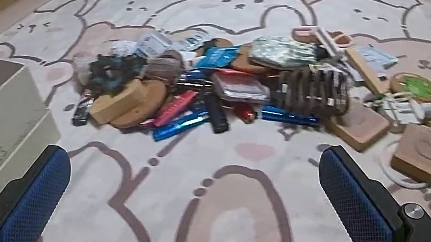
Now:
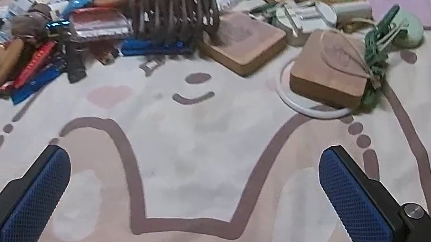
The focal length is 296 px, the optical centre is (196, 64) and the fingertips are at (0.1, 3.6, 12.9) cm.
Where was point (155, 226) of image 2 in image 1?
out of view
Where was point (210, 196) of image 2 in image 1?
[338, 233]
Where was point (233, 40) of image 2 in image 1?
[353, 122]
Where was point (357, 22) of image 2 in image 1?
out of view
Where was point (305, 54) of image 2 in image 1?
[404, 142]
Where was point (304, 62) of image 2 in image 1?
[403, 148]
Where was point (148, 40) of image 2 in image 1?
[285, 110]
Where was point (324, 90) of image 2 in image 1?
[413, 169]
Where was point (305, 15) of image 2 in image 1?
[402, 109]
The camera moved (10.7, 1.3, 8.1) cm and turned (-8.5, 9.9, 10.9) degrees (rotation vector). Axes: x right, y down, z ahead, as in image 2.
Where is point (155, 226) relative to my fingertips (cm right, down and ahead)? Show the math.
Same point in image 1: out of view, so can't triangulate
Depth by eye ≈ 17.0 cm
Right of the camera ≈ -2.6 cm
Down from the camera ≈ 10.5 cm
From the fingertips = (right, down, depth) - fingertips = (-2.6, 10.5, 17.0) - (0.1, 3.6, 12.9) = (-2.7, 6.9, 4.1) cm
Between the fingers? no
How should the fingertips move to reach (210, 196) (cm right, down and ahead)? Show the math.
Same point in image 1: (338, 233)
Lens distortion: too large to triangulate
Depth by eye ≈ 18.1 cm
Right of the camera ≈ 1.0 cm
Down from the camera ≈ 8.8 cm
From the fingertips = (right, down, depth) - fingertips = (1.0, 8.8, 18.1) - (0.1, 3.6, 12.9) = (0.9, 5.2, 5.2) cm
Between the fingers? no
